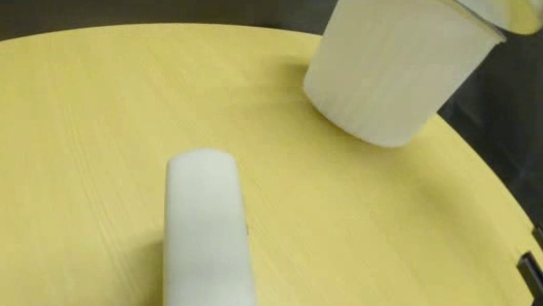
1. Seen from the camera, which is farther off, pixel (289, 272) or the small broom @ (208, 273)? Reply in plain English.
Of pixel (289, 272) and the small broom @ (208, 273), the more remote from the camera is pixel (289, 272).
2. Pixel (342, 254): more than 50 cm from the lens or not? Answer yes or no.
No.
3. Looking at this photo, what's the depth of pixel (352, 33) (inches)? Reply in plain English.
The range from the camera to pixel (352, 33) is 17.0 in.
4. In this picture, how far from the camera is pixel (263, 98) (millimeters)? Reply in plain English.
The range from the camera to pixel (263, 98) is 490 mm.
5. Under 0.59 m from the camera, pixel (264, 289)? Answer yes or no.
Yes.
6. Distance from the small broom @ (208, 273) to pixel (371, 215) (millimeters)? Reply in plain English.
Between pixel (371, 215) and the small broom @ (208, 273), the distance is 288 mm.
